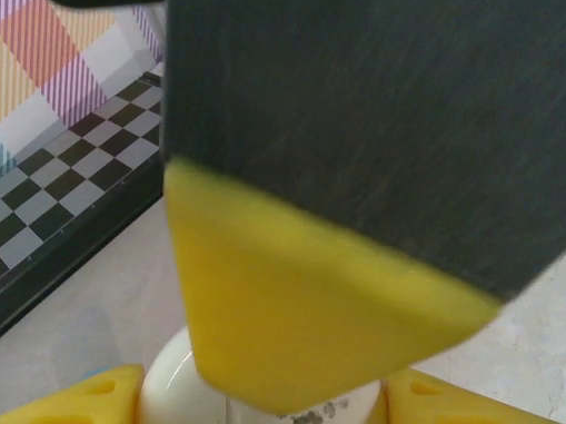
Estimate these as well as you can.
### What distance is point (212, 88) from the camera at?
Around 1.6 in

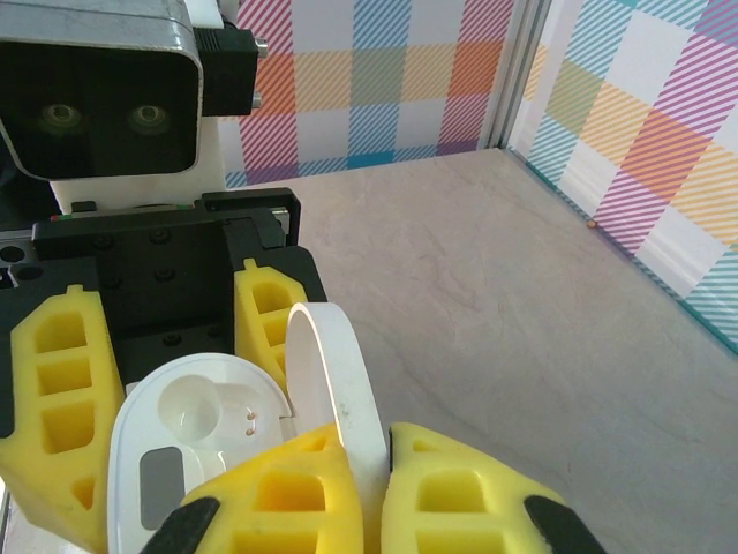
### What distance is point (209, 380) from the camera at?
Around 4.3 in

